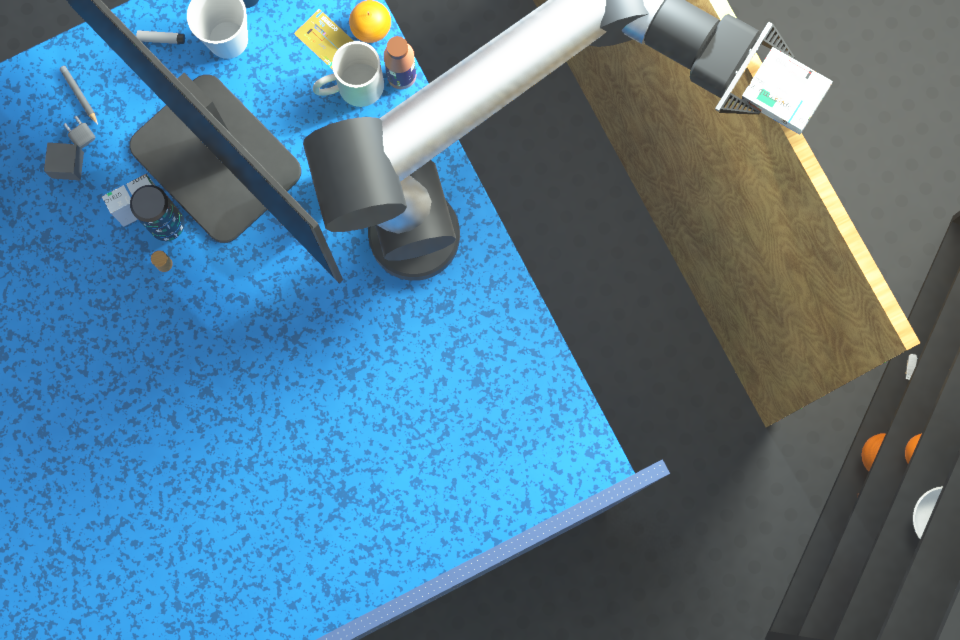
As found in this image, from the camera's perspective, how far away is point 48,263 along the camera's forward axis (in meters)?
2.33

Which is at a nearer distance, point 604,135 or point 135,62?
point 135,62

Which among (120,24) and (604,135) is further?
(604,135)

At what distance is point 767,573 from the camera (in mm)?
3025

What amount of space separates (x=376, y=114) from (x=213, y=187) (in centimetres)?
26.3

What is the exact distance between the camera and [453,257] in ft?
7.62

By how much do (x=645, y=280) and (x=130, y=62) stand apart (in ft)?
4.13

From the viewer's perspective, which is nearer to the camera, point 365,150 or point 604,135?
point 365,150

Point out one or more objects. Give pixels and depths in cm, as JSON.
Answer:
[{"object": "cup", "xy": [219, 25], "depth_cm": 238.7}, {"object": "card", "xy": [322, 36], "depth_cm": 238.7}]

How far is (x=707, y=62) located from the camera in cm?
204.5

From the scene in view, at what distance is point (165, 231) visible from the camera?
2277 mm

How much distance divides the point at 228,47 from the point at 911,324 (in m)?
1.48

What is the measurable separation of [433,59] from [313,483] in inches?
46.92

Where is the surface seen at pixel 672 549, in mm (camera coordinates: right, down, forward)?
(366, 436, 3032)

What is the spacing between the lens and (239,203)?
7.664ft

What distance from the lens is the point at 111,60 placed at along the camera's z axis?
238.2 centimetres

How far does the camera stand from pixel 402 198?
190.9cm

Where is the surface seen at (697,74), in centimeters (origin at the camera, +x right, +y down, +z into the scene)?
(27.9, -31.5, 205.0)
